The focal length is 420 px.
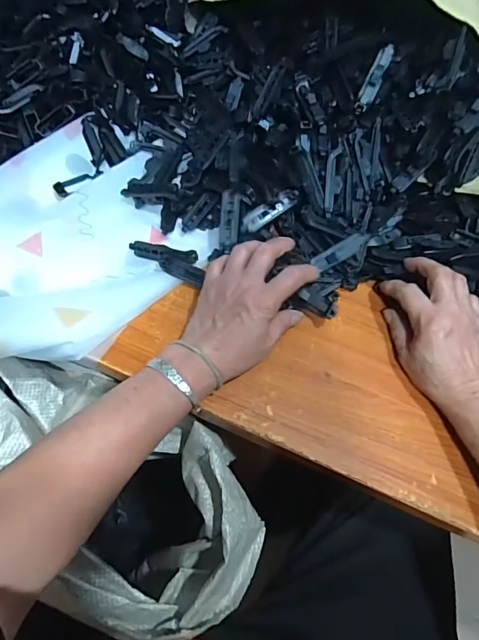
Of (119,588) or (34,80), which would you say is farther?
(34,80)

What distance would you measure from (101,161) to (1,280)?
19.6 centimetres

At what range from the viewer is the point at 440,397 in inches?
15.05

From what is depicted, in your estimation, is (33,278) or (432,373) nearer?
(432,373)

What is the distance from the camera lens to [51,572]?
0.277 metres

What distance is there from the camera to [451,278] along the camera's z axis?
40.5cm

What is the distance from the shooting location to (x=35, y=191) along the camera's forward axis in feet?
1.544

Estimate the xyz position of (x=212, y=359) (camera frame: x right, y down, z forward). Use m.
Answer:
(-0.024, 0.035, 0.372)

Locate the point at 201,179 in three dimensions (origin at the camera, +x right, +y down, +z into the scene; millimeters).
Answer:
(-43, -160, 481)

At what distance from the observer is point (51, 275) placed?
0.442m

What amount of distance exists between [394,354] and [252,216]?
207mm

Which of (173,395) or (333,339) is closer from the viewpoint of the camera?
(173,395)

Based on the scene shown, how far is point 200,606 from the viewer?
0.389m

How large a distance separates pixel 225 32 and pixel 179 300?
0.399 meters

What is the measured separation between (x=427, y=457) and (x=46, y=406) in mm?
424

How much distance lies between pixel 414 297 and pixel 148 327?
0.266 metres

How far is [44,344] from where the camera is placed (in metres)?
0.396

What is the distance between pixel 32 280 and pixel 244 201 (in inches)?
9.34

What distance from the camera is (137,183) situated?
502 millimetres

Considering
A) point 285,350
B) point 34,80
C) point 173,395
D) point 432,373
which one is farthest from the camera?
point 34,80

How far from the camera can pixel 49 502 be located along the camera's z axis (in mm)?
271

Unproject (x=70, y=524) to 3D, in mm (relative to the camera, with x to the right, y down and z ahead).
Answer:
(-113, 137, 283)

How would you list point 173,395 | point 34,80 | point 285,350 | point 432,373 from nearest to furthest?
point 173,395
point 432,373
point 285,350
point 34,80
